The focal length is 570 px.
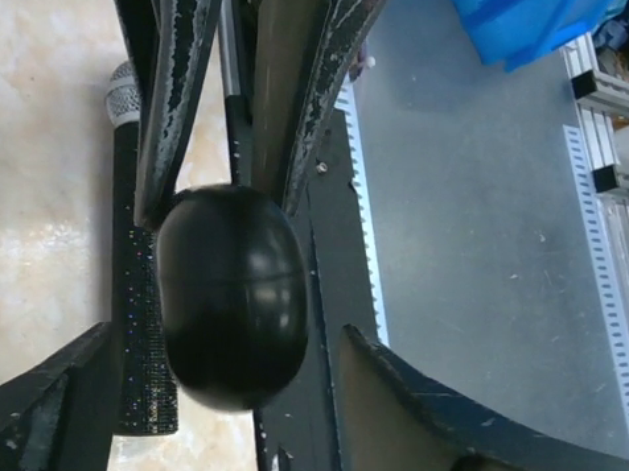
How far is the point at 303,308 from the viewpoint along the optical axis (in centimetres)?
9.1

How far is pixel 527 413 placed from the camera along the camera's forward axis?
55.7 cm

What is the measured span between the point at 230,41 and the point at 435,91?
0.773 ft

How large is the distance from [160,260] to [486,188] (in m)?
0.557

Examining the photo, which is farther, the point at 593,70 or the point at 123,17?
the point at 593,70

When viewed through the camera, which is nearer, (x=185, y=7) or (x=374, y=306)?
(x=185, y=7)

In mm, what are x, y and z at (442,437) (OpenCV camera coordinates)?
(17, 28, 81)

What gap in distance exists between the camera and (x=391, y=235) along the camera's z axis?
0.505 meters

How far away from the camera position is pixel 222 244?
0.284ft

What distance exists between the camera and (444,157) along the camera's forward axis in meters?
0.579

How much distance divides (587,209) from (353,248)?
1.262 feet

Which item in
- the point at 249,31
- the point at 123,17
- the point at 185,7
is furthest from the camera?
the point at 249,31

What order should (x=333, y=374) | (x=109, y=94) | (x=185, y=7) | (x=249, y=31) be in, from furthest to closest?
(x=249, y=31)
(x=333, y=374)
(x=109, y=94)
(x=185, y=7)

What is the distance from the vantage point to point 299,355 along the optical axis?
9.1cm

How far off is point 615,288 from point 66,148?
637 mm

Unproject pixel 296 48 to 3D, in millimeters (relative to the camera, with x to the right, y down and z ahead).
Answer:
(-4, -35, 109)

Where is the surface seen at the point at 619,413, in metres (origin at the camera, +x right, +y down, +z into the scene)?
(0.323, 0.193, 0.656)

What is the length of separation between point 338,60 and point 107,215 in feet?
0.913

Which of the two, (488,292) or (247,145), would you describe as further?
(488,292)

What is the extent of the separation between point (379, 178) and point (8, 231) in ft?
1.027

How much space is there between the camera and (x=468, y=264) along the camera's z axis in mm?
560

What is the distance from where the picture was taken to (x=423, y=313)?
1.656 feet

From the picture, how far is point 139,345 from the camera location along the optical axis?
0.308 m
